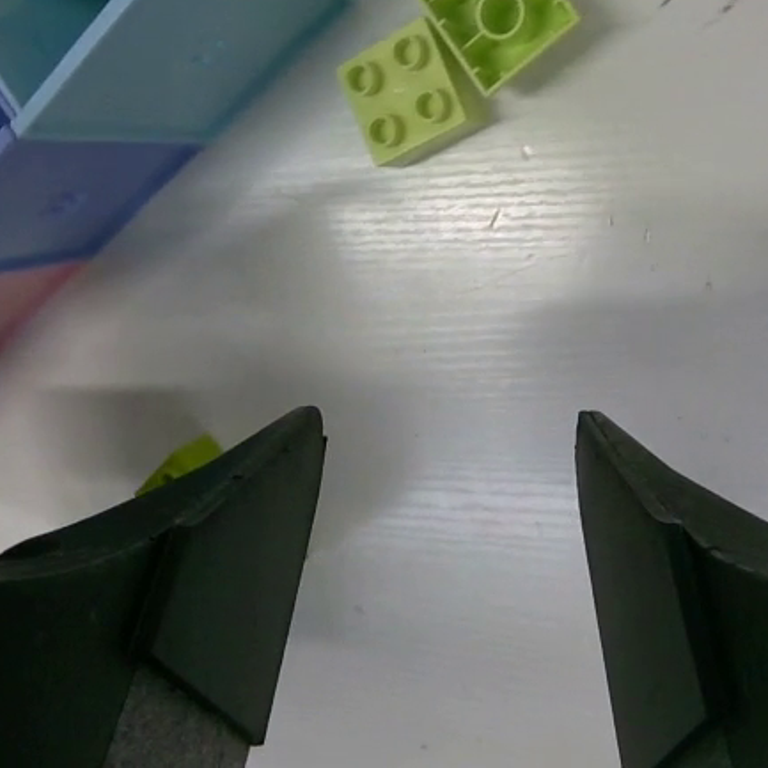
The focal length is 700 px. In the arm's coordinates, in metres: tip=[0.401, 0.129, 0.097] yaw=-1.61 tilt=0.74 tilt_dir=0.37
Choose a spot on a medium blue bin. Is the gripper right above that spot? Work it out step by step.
Medium blue bin: at (156, 59)
Where the gripper would land: (541, 351)
Gap right in the picture ~ -0.090 m
Gap up in the picture ~ 0.084 m
Picture right, in the arm's axes = (cos(yaw), sin(yaw)) = (cos(-1.61), sin(-1.61)) = (-0.039, -0.999)
Picture up, in the arm's axes = (-sin(yaw), cos(yaw)) = (0.999, -0.039)
Move = gap right * picture right + gap up * picture up = -0.090 * (-0.039, -0.999) + 0.084 * (0.999, -0.039) = (0.087, 0.087) m
Goal = tip + move = (0.401, 0.129) + (0.087, 0.087) = (0.488, 0.216) m
Length of the move = sqrt(0.087**2 + 0.087**2) = 0.123 m
Lined up (within 0.02 m)? 0.123 >= 0.02, so no
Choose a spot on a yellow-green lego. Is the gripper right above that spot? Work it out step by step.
Yellow-green lego: at (412, 98)
Where the gripper would land: (541, 351)
Gap right in the picture ~ -0.033 m
Gap up in the picture ~ 0.075 m
Picture right, in the arm's axes = (cos(yaw), sin(yaw)) = (cos(-1.61), sin(-1.61)) = (-0.039, -0.999)
Picture up, in the arm's axes = (-sin(yaw), cos(yaw)) = (0.999, -0.039)
Move = gap right * picture right + gap up * picture up = -0.033 * (-0.039, -0.999) + 0.075 * (0.999, -0.039) = (0.076, 0.030) m
Goal = tip + move = (0.401, 0.129) + (0.076, 0.030) = (0.477, 0.159) m
Length of the move = sqrt(0.076**2 + 0.030**2) = 0.082 m
Lined up (within 0.02 m)? 0.082 >= 0.02, so no
